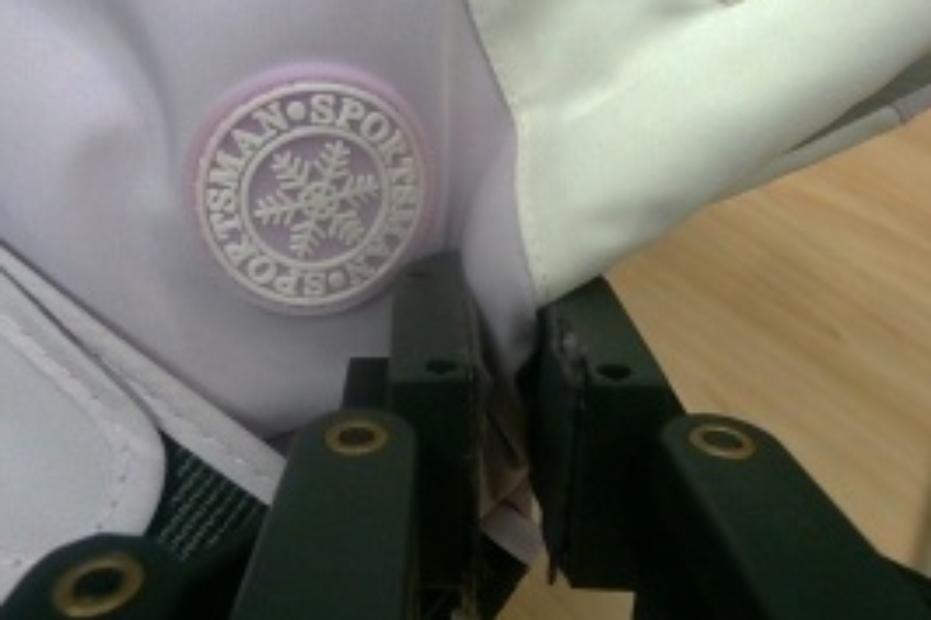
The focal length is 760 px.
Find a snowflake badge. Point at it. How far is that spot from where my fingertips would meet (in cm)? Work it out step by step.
Where the fingertips would meet: at (478, 331), depth ≈ 11.2 cm
Snowflake badge: at (309, 176), depth ≈ 8.7 cm
Forward = object depth - fingertip depth = 8.7 - 11.2 = -2.5 cm
Right of the fingertips ≈ -2.1 cm
Down from the fingertips ≈ -1.9 cm
Straight-line distance = sqrt(forward^2 + right^2 + down^2) = sqrt((-2.5)^2 + (-2.1)^2 + (-1.9)^2) = 3.8 cm
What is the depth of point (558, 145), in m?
0.09
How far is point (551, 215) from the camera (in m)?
0.09
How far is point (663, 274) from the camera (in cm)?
31.2
